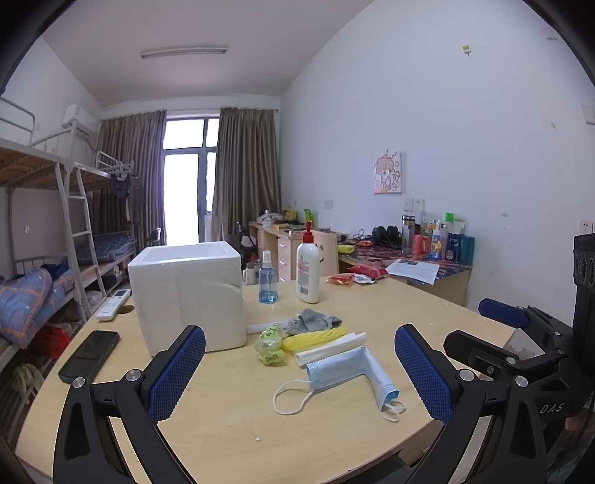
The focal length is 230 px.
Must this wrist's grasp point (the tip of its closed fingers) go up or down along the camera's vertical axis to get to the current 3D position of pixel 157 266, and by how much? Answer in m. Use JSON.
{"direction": "up", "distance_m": 0.024}

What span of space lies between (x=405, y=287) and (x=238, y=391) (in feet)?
1.880

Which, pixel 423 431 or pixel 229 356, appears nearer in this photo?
pixel 423 431

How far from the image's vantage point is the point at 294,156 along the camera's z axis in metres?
3.090

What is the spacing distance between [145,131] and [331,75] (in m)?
2.960

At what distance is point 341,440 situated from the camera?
0.185 meters

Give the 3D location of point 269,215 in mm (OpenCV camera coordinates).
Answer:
(-404, -591, 3090)

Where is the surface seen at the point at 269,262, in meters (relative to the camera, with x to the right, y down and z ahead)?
(-0.070, 0.009, 0.541)

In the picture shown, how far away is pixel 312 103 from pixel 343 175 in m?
1.278

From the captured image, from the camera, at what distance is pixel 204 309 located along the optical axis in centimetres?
32.1

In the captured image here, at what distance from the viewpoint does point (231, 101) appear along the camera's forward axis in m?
3.165

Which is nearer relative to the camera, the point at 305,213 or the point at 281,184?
the point at 305,213

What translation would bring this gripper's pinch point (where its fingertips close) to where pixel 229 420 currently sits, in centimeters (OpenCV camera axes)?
(-8.0, 15.2, 7.7)

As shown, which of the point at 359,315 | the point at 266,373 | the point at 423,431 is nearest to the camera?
the point at 423,431

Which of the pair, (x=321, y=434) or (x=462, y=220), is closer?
(x=321, y=434)

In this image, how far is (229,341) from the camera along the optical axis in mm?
350

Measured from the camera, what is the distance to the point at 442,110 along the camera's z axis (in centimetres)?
94.0

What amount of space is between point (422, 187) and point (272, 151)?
2.982 m

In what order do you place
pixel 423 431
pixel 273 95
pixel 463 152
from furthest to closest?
pixel 273 95 > pixel 463 152 > pixel 423 431

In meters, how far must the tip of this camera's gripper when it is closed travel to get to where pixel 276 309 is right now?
0.398

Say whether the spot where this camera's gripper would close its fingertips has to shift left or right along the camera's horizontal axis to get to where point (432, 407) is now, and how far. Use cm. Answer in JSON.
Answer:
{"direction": "right", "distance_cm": 5.0}

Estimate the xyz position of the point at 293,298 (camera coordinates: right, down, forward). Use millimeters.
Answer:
(-15, 101, 588)

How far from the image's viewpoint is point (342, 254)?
1155 mm

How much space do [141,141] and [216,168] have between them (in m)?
1.441

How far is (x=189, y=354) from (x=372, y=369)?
238 millimetres

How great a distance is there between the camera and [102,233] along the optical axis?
8.885ft

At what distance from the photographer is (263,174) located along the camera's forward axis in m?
3.603
